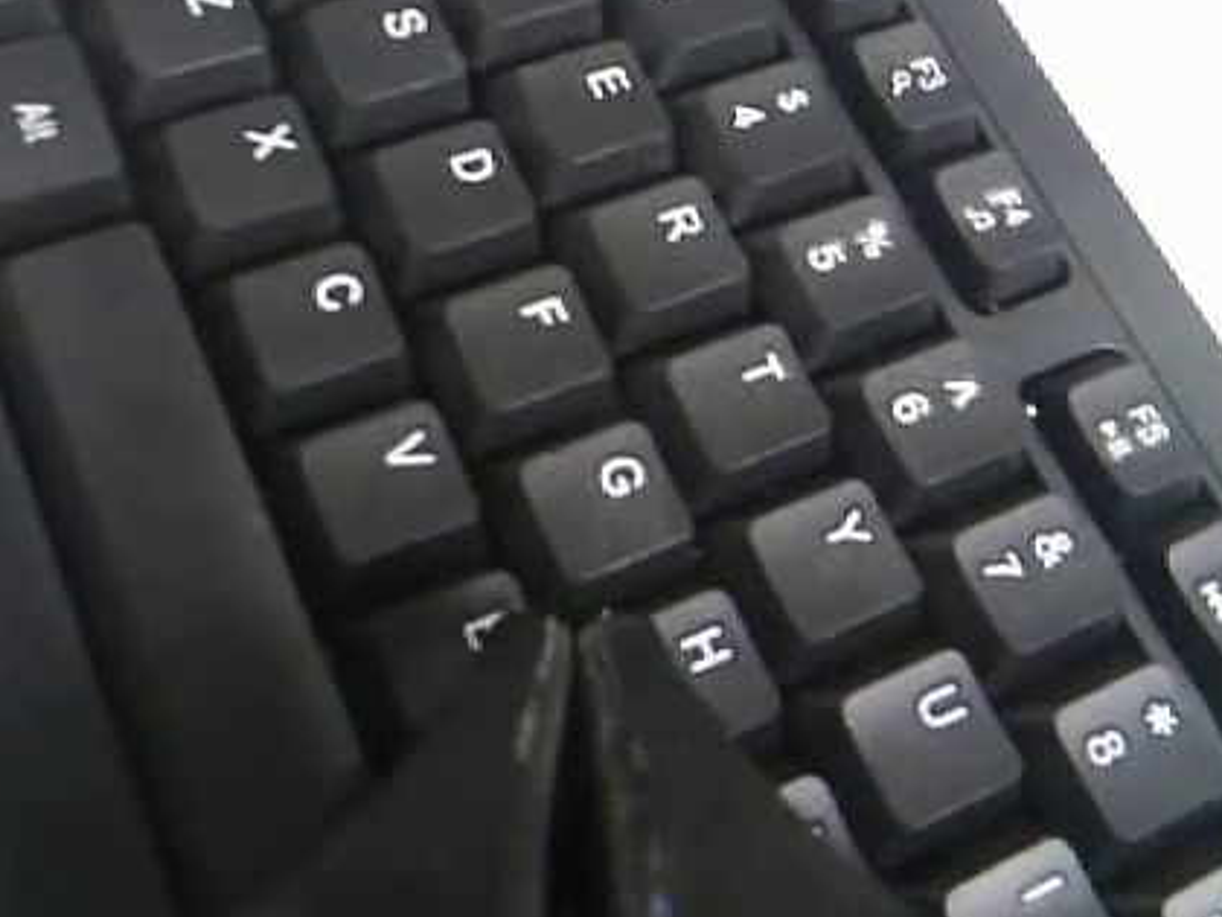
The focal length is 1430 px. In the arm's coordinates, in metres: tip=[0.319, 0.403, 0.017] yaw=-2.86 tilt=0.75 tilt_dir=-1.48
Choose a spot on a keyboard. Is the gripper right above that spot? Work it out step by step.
Keyboard: at (344, 211)
Spot straight below the gripper: (550, 807)
Offset right in the picture ≈ -0.021 m
Offset up in the picture ≈ 0.060 m
Picture right, in the arm's axes = (cos(yaw), sin(yaw)) = (cos(-2.86), sin(-2.86)) = (-0.961, -0.278)
Picture up, in the arm's axes = (-sin(yaw), cos(yaw)) = (0.278, -0.961)
Move = offset right · picture right + offset up · picture up = -0.021 · (-0.961, -0.278) + 0.060 · (0.278, -0.961) = (0.037, -0.052) m
New position = tip + move = (0.319, 0.403) + (0.037, -0.052) = (0.356, 0.351) m
Length of the move = √(0.037² + (-0.052)²) = 0.064 m
Lined up (within 0.02 m)? 0.064 ≥ 0.02, so no
